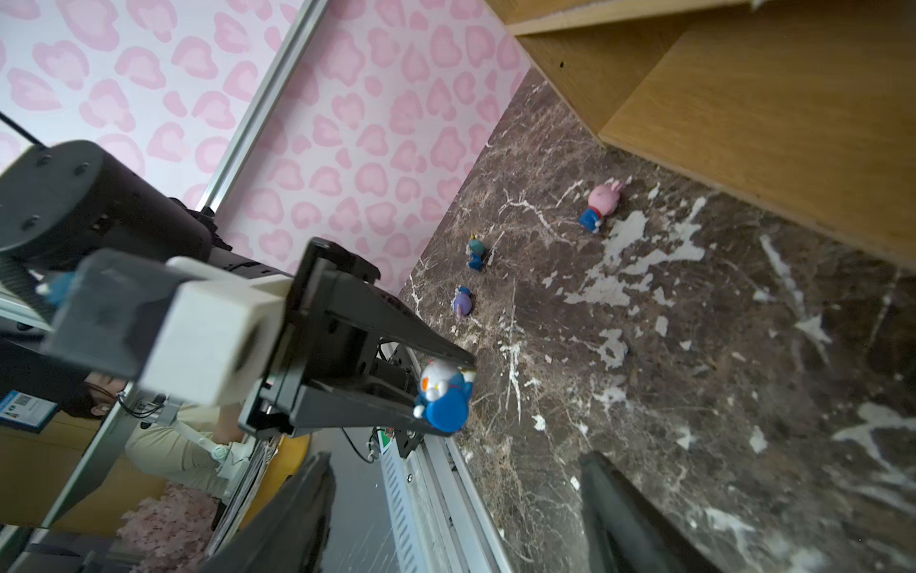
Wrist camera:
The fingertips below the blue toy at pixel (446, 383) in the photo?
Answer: yes
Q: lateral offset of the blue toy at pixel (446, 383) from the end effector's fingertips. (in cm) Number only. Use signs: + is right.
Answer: -0.5
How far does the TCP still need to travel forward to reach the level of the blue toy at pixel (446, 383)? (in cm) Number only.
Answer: 5.5
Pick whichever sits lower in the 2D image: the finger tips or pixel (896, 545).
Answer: pixel (896, 545)
